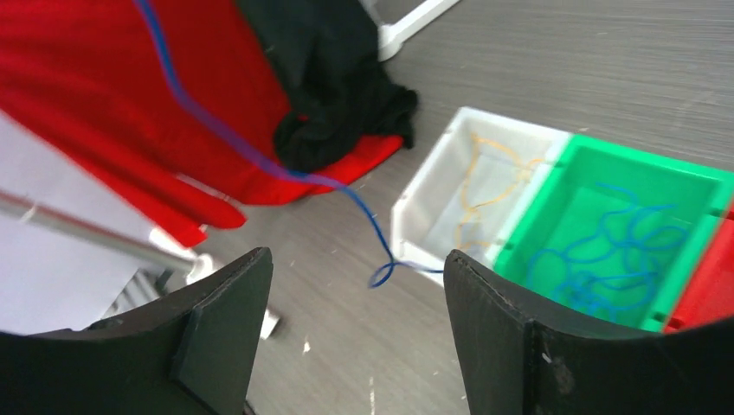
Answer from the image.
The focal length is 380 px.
Compute the depth of the white bin at pixel column 429, row 212 in camera coordinates. [millimetres]
Answer:
Looks like 438mm.
How long is the white bin at pixel column 429, row 212 from one end to the other? [millimetres]
Answer:
Approximately 175mm.
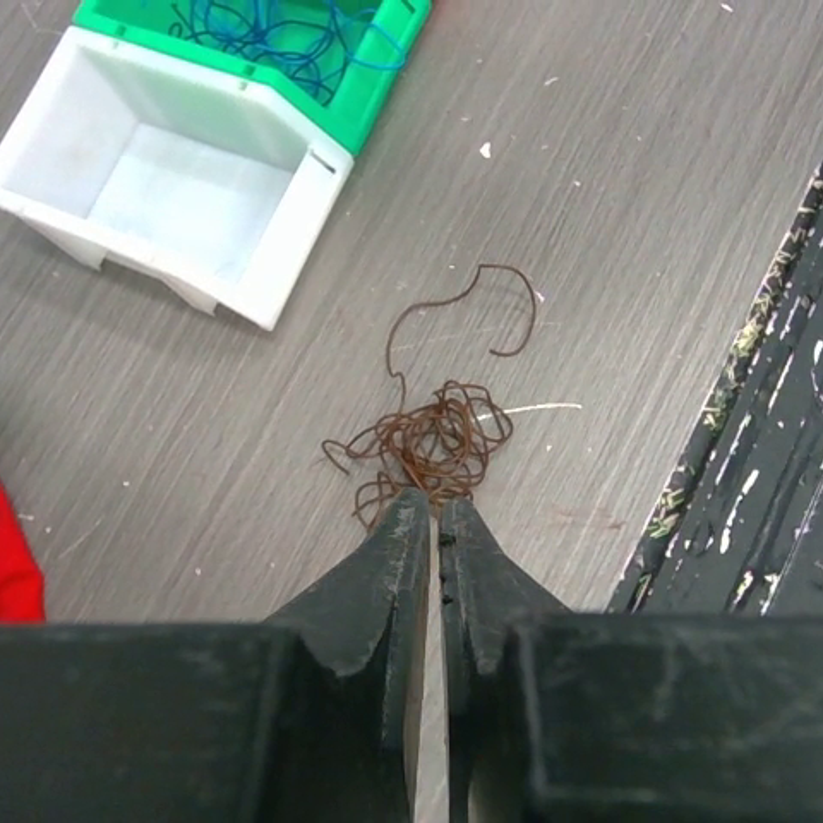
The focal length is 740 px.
Compute the depth of the white bin at pixel column 167, row 170 in camera coordinates. [millimetres]
Answer:
Looks like 500mm.
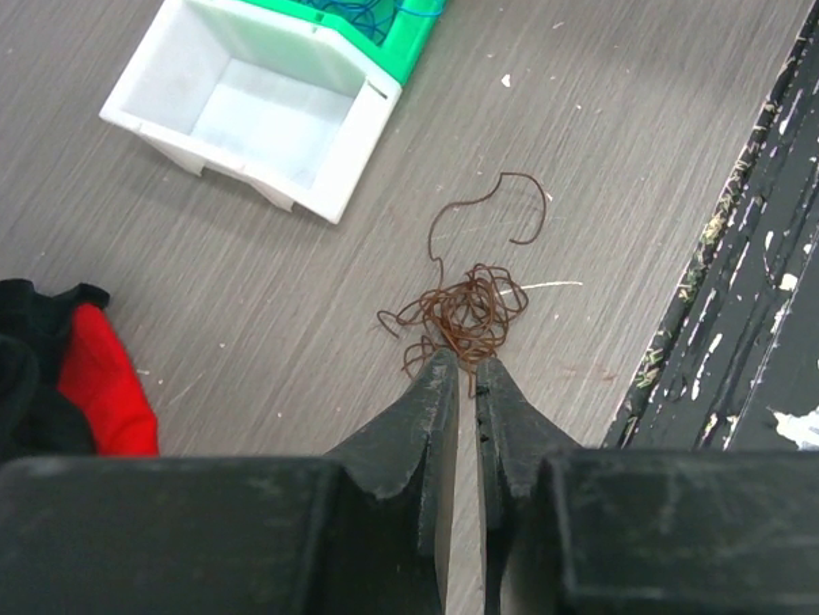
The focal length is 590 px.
Compute the depth of the red garment at pixel column 99, row 384 in camera coordinates. [millimetres]
Answer:
Looks like 445mm.
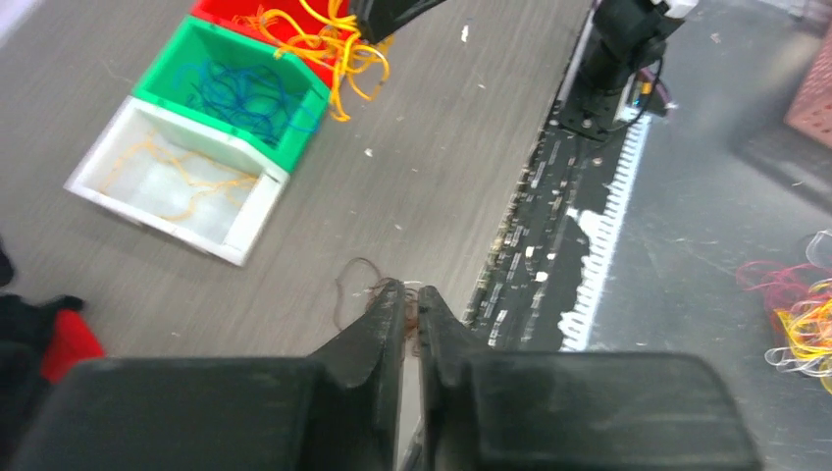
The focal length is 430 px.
Compute the depth of the white bin at pixel column 182, row 200 in camera coordinates. [millimetres]
Answer:
Looks like 508mm.
